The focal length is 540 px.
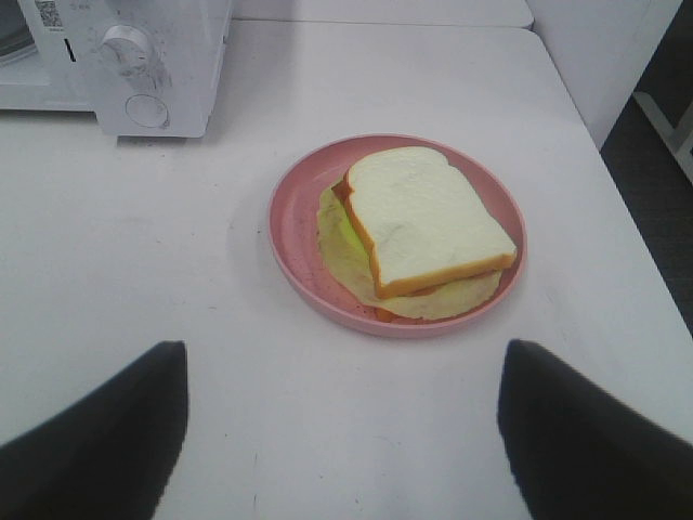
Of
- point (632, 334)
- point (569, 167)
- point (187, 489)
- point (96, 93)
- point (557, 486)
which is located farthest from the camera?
point (569, 167)

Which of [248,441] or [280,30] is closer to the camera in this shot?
[248,441]

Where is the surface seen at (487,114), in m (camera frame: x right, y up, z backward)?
(0.151, 0.135, -0.582)

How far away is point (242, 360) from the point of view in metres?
0.386

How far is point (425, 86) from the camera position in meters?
0.608

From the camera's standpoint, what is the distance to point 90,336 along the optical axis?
39.3 cm

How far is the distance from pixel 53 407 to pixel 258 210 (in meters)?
0.213

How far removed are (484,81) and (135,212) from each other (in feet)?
1.324

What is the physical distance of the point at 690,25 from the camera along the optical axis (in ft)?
7.140

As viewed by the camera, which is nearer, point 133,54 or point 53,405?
point 53,405

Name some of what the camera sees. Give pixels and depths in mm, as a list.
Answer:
- plate [297, 233]: 454 mm
- sandwich [421, 221]: 410 mm

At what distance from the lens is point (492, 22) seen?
27.76 inches

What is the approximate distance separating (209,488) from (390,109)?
1.316 ft

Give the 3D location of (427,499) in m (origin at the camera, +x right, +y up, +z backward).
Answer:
(0.049, -0.159, -0.333)

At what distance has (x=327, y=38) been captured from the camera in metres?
0.660

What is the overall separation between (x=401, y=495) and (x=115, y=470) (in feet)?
0.940

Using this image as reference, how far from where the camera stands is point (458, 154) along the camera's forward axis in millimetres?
486

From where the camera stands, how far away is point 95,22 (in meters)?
0.417
